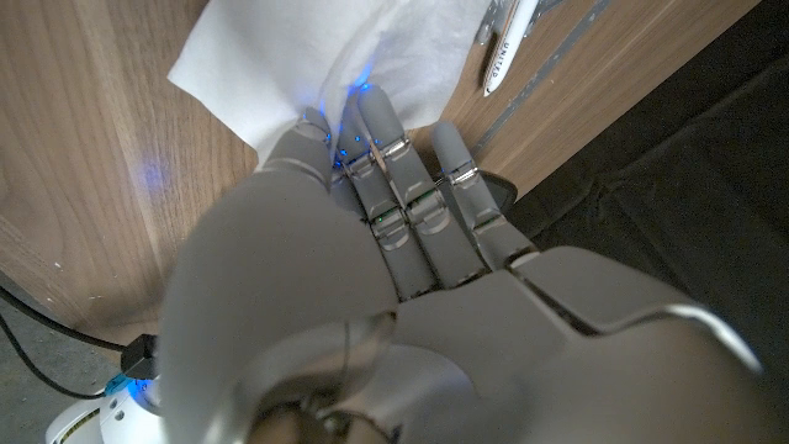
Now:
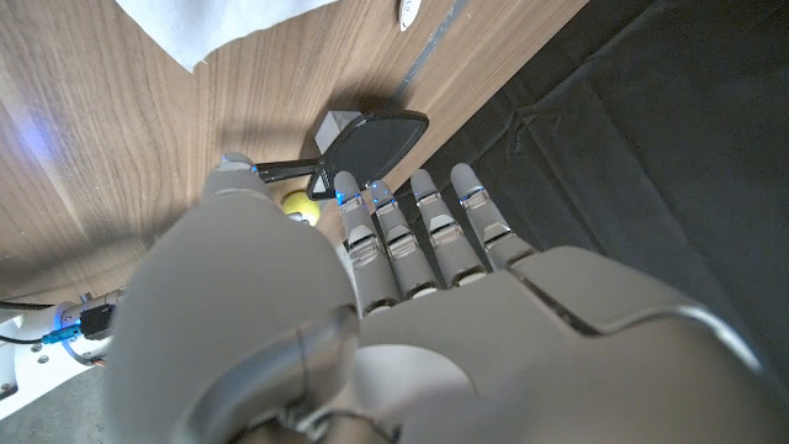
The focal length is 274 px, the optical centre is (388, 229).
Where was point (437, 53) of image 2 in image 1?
[514, 118]
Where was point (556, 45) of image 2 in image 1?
[645, 108]
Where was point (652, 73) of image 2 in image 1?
out of view
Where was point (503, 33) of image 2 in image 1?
[586, 98]
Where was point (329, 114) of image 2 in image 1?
hidden
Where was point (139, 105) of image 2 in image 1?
[233, 165]
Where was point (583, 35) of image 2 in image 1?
[681, 97]
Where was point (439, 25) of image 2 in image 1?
[520, 91]
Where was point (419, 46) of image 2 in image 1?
[497, 111]
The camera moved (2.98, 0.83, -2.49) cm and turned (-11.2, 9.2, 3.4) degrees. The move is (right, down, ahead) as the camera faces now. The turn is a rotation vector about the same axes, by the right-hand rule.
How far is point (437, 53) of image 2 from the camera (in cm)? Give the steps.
In image 1: (514, 118)
Lens distortion: small, but non-square pixels can throw off triangulation
Estimated depth ≈ 35.3 cm
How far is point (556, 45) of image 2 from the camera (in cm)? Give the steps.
In image 1: (645, 108)
Lens distortion: small, but non-square pixels can throw off triangulation
Estimated depth ≈ 44.7 cm
